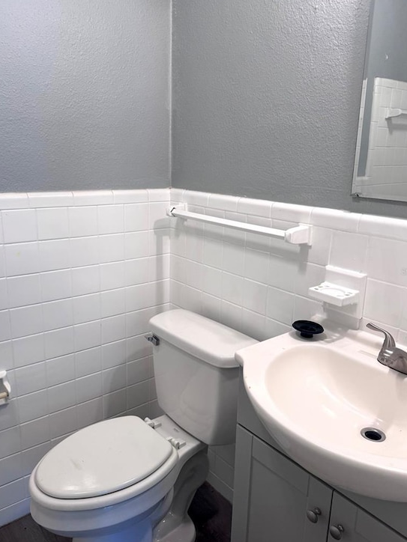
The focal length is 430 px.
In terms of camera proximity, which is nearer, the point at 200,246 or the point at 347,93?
the point at 347,93

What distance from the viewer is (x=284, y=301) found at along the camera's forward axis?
1374 mm

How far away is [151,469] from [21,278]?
75 cm

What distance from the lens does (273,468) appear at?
1.07 m

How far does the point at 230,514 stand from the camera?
1.65m

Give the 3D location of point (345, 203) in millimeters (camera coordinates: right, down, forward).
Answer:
(391, -185, 1184)

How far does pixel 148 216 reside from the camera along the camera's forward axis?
5.69ft

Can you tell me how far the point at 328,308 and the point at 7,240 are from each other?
1.04 meters

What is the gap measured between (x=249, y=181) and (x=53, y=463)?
1073 millimetres

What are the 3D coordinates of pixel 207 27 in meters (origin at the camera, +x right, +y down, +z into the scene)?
(0.01, -0.86, 1.51)

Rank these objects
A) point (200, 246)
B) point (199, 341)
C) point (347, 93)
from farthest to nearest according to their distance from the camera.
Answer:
point (200, 246)
point (199, 341)
point (347, 93)

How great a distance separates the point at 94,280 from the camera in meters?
1.63

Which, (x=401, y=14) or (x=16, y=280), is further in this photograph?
(x=16, y=280)

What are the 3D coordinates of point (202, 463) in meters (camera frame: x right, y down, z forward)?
(0.00, 0.70, 1.54)

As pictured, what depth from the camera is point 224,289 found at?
1586 millimetres

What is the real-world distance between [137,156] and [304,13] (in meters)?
0.76

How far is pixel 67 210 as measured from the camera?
4.95 ft

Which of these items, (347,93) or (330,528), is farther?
(347,93)

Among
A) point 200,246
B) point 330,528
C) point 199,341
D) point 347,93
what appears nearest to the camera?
point 330,528

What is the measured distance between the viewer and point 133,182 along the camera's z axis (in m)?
1.67

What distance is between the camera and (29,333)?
4.93ft

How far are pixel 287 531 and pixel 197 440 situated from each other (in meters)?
0.45
